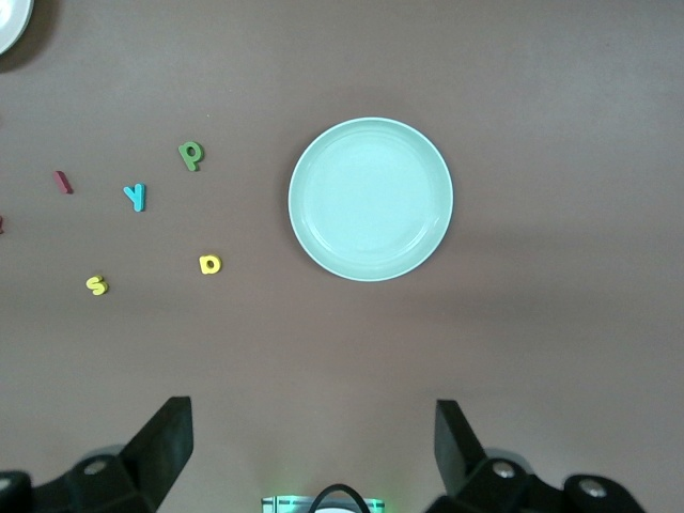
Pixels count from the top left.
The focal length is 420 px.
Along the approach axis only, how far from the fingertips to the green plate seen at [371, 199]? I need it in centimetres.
36.6 cm.
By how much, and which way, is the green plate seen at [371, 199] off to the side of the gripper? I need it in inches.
Right 1.9 in.
